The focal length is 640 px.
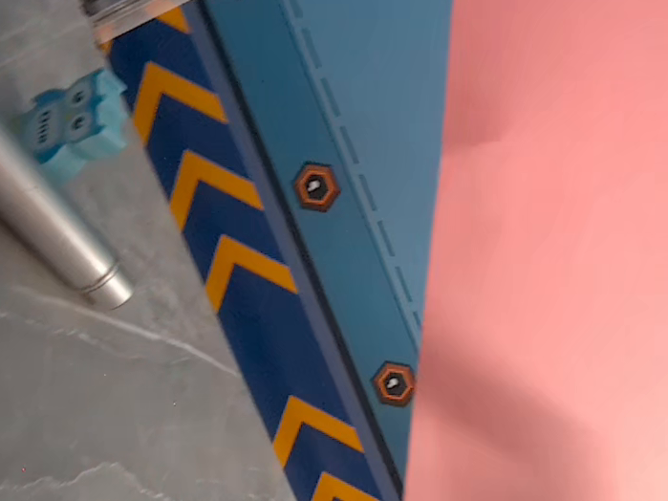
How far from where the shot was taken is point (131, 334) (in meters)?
0.465

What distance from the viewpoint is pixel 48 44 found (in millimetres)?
493

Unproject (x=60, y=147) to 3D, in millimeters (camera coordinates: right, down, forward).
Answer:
(-154, -56, 397)

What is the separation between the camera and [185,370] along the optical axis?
51.0 cm

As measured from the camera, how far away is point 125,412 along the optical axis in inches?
17.06

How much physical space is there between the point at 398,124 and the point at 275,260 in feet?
0.565

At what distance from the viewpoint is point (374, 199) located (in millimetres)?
604

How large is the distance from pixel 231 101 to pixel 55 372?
12.12 inches

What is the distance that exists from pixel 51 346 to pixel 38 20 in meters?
0.234

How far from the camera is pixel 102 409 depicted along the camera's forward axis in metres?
0.414

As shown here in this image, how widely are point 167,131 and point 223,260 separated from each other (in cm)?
12.6

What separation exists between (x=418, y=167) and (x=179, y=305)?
0.772 ft

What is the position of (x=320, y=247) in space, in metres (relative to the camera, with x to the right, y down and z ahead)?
(-0.009, -0.003, 0.625)

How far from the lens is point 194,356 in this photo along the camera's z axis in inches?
20.73

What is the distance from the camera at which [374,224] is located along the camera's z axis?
0.609m

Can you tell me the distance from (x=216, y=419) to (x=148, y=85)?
0.998 ft

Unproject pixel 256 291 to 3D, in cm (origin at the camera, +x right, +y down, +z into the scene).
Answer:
(-7.1, 3.7, 65.0)

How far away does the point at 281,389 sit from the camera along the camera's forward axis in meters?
0.663
